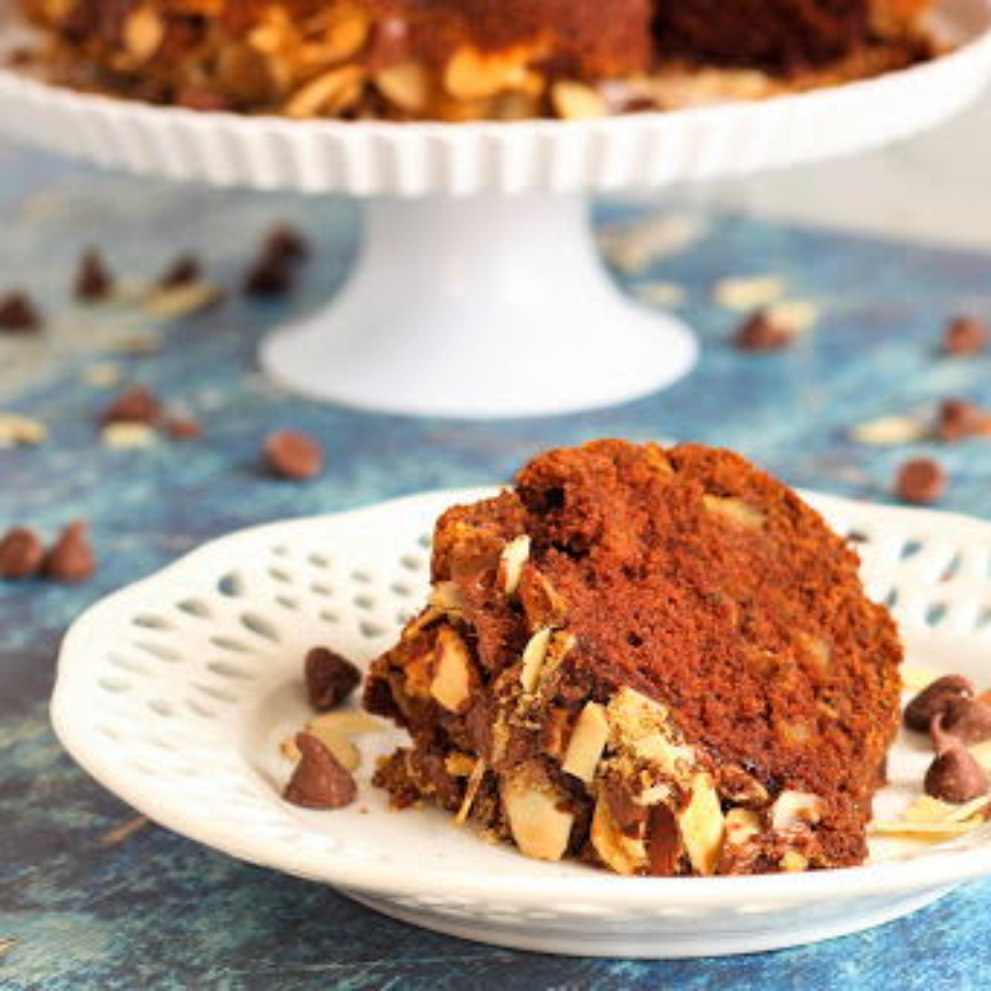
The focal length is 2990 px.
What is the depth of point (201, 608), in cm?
56.8
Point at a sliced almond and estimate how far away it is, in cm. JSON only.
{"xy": [701, 826], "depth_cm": 48.4}
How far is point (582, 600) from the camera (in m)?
0.499
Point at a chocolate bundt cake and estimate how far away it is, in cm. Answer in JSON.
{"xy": [643, 669], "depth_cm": 49.5}
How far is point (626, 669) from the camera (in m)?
0.493
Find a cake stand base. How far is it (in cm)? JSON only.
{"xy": [478, 318], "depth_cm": 77.7}
